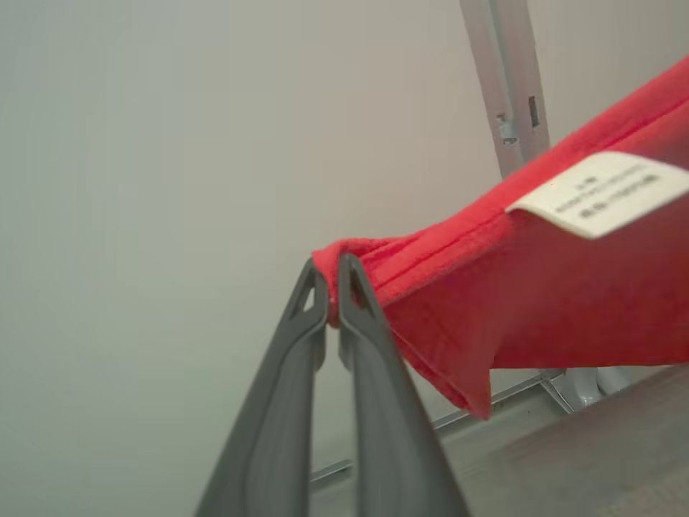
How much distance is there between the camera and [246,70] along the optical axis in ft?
1.08

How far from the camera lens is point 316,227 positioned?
391 mm

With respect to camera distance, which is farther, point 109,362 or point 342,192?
point 109,362

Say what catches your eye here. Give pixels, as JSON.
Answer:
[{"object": "grey metal post", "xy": [504, 86]}, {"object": "garment", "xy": [580, 286]}]

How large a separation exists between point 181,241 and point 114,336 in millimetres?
162

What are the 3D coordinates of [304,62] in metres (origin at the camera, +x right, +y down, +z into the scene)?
(-0.037, -0.188, 0.324)

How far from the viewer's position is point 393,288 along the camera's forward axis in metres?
0.12

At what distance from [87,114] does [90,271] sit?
0.553ft

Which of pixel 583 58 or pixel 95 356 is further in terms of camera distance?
pixel 95 356

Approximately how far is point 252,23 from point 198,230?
21.6 centimetres

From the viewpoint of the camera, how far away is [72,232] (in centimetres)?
35.2

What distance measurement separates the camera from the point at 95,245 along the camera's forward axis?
0.36m

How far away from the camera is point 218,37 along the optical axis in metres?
0.33

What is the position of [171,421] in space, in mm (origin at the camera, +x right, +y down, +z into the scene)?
(-245, 233, 487)

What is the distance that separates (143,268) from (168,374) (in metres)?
0.16

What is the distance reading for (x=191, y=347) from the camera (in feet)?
1.44

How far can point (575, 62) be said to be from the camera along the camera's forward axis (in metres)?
0.39

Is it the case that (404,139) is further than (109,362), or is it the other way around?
(109,362)
